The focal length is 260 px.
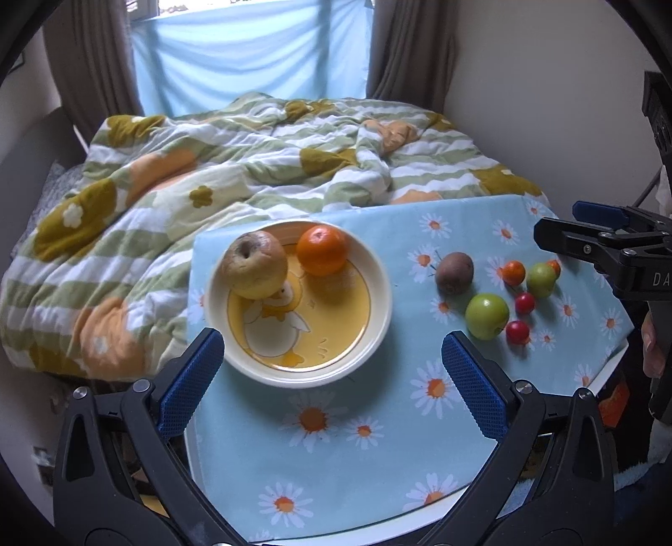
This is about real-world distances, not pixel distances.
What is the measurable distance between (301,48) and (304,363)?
148.4 centimetres

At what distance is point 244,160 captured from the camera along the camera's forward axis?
72.1cm

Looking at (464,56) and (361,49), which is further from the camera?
(361,49)

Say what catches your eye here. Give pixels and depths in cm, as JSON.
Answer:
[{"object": "duck-print bowl", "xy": [380, 311], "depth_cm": 26.2}, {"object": "kiwi", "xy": [455, 273], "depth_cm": 28.8}, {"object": "green apple", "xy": [487, 316], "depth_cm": 24.1}, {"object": "bench", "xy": [378, 471], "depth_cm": 18.3}]

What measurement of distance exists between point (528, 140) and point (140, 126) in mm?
1498

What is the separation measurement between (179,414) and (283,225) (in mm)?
270

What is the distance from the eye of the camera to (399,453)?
0.194 metres

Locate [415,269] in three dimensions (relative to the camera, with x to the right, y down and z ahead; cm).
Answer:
(10.6, 1.6, 32.9)

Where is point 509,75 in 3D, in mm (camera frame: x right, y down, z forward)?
(759, -788, 715)

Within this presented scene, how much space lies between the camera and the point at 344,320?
0.275m

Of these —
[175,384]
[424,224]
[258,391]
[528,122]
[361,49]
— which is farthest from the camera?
[361,49]

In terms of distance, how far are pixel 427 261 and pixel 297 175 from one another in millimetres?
496

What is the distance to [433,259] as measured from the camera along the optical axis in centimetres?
34.0

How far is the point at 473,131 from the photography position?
107.8 centimetres

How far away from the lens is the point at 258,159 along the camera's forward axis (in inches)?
27.82

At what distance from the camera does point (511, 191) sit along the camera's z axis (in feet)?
2.005

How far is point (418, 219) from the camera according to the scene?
1.264ft

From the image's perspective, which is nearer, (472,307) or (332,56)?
(472,307)
